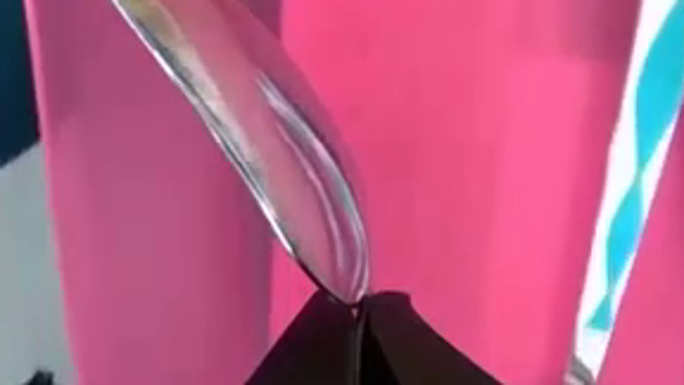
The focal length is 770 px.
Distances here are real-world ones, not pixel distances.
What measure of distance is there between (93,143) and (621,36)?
0.359 feet

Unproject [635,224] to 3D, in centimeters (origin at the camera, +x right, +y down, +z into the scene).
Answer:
(6.0, 0.7, 16.4)

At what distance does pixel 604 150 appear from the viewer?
17.1 cm

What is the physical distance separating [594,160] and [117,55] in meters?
0.10

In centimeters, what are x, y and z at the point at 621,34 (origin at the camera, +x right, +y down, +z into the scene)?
(5.7, -3.3, 16.5)

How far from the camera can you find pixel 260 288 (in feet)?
0.66

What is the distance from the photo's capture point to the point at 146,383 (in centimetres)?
16.0

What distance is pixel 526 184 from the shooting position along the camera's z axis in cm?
17.8

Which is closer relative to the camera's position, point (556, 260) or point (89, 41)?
point (89, 41)

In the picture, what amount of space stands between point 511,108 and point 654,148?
3.2cm

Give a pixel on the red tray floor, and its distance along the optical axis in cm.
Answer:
(461, 24), 17.5 cm

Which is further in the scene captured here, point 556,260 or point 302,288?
point 302,288

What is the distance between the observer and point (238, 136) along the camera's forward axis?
9.6 cm

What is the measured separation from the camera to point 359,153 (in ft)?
0.62

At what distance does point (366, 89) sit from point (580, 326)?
0.237 ft

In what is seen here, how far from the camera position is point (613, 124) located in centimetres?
16.9

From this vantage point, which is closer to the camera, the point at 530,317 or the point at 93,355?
the point at 93,355

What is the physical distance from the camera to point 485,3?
172mm

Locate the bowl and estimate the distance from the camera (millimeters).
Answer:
(338, 276), 102 millimeters
